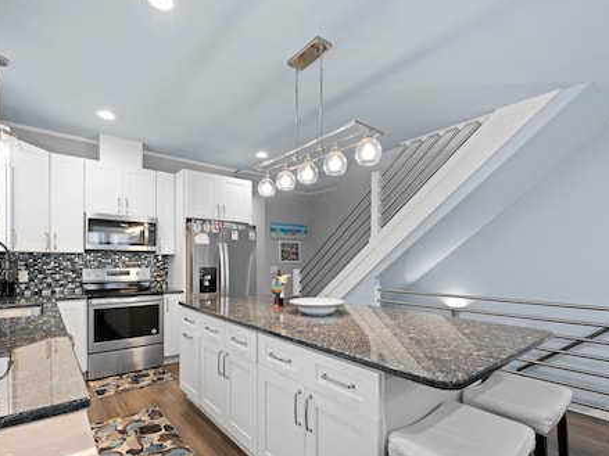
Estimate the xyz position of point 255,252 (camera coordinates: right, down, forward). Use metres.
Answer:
(-0.70, 0.36, 4.40)

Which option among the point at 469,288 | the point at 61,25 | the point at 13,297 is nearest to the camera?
the point at 61,25

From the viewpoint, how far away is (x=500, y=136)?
3.00 meters

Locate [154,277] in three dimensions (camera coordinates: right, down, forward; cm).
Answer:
(-197, 66, 404)

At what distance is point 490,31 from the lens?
6.83ft

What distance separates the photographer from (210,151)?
13.6 ft

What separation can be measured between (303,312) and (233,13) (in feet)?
6.11

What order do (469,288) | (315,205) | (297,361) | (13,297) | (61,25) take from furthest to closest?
(315,205) > (469,288) > (13,297) > (61,25) > (297,361)

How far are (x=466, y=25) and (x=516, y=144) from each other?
1414 millimetres

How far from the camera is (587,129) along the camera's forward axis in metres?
3.34

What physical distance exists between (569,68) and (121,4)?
291 centimetres

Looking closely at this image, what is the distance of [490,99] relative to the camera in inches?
114

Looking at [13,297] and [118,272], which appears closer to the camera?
[13,297]

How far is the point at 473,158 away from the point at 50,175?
413 centimetres

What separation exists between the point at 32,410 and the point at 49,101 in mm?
3029

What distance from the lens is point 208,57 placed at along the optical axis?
2.26m

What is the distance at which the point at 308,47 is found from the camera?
84.4 inches

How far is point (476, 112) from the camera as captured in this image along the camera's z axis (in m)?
3.16

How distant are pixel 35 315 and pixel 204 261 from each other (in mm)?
2023

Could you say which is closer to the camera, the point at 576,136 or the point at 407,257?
the point at 576,136

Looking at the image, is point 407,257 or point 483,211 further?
point 407,257

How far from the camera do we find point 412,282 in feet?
16.7

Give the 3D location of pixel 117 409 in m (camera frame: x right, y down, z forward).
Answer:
(-1.59, 1.54, 2.53)
